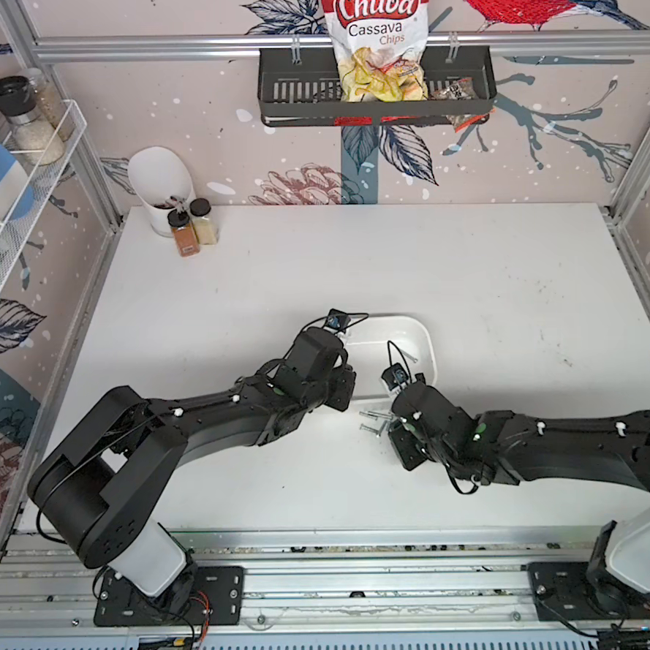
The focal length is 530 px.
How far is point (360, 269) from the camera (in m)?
1.14
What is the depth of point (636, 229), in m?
1.25
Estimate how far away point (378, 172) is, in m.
1.22
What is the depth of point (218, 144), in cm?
114.6
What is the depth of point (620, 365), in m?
0.99
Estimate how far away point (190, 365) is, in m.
1.00
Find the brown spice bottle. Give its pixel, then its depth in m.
(187, 242), 1.129 m
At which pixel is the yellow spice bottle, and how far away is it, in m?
(202, 219), 1.121 m
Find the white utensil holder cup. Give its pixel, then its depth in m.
(159, 177), 1.129 m
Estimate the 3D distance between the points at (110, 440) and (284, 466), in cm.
45.3
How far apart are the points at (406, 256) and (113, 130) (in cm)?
67.6
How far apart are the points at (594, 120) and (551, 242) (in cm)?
27.2
